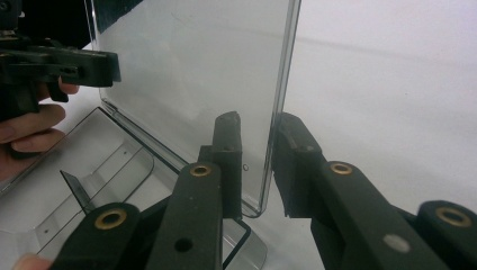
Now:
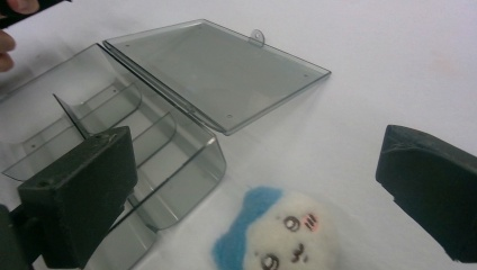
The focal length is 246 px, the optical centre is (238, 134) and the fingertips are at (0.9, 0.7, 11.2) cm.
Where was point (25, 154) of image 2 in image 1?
[39, 244]
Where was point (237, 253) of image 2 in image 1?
out of view
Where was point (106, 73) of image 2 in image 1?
[114, 135]
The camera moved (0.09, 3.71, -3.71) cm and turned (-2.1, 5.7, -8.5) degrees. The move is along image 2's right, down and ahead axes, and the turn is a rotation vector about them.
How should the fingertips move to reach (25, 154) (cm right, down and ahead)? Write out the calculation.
In image 1: (39, 244)
Lens distortion: small
Without the rotation = (39, 244) rotated by (2.1, -5.7, 8.5) degrees = (-17, 209)
Shift in y = 209 − 154 = 55 px
Pixels from centre = 209 − 134 = 75 px
Depth = (focal length × move down − pixels from centre × move ahead) ÷ shift = (246 × 3.71 − 75 × (-3.71)) ÷ 55 = (912.66 − (-278.25)) ÷ 55 = 1190.91 ÷ 55 = 21.7 cm
Right of the camera ≈ -19.0 cm
Down from the camera ≈ 1.8 cm
From the fingertips = (right, down, depth) − fingertips = (-19.0, 1.8, 21.7) − (0.9, 0.7, 11.2) = (-19.9, 1.1, 10.5) cm
Is that point where the fingertips would close? no
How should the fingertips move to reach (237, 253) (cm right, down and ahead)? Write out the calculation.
In image 1: out of view, so can't triangulate
Depth by eye ≈ 11.8 cm
Right of the camera = (x − centre x) × depth ÷ focal length = (237 − 238) × 11.8 ÷ 246 = 0.0 cm
Down from the camera = (y − centre y) × depth ÷ focal length = (253 − 134) × 11.8 ÷ 246 = 5.7 cm
From the fingertips = (right, down, depth) − fingertips = (0.0, 5.7, 11.8) − (0.9, 0.7, 11.2) = (-0.9, 5.0, 0.6) cm
Is that point where the fingertips would close? no
